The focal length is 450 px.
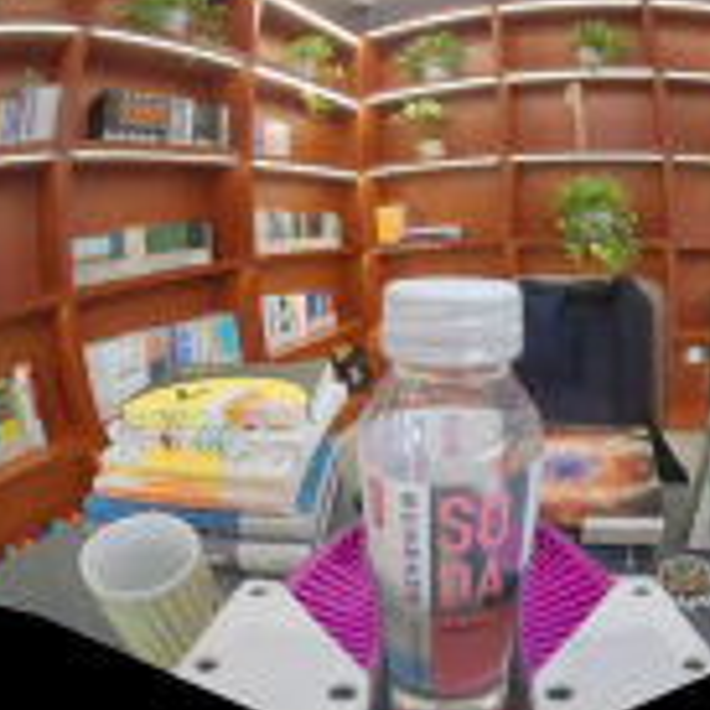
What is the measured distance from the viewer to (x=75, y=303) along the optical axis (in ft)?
3.756

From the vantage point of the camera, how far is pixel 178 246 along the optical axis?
160.7cm

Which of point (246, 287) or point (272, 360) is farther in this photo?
point (272, 360)

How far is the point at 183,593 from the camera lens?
194 mm

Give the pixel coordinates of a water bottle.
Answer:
(448, 443)

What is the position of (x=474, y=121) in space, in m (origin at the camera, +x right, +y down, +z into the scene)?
(0.588, -1.238, 2.113)

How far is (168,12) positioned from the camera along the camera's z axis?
3.776ft

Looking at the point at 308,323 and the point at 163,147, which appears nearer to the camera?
the point at 163,147

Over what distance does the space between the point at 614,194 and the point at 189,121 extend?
5.949 feet

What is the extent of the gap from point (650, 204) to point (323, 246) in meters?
1.709

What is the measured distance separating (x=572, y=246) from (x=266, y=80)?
1611mm

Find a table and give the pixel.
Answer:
[44, 577]

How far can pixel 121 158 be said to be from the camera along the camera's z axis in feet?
4.180

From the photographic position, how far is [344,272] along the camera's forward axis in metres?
2.723

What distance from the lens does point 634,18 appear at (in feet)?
4.831

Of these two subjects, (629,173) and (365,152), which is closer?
(629,173)

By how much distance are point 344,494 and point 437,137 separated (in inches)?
89.21

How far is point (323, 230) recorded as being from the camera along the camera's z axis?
7.798ft

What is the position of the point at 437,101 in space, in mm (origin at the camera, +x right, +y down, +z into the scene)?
(402, -1390, 2175)
